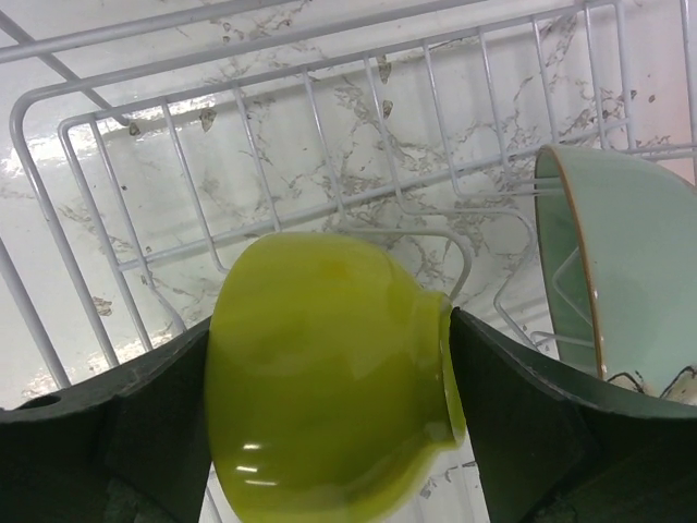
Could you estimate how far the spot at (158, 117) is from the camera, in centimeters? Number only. 19.9
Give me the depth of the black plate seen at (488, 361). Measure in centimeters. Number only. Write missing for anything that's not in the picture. missing
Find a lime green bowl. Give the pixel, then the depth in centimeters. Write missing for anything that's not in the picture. (328, 371), 11.1 cm
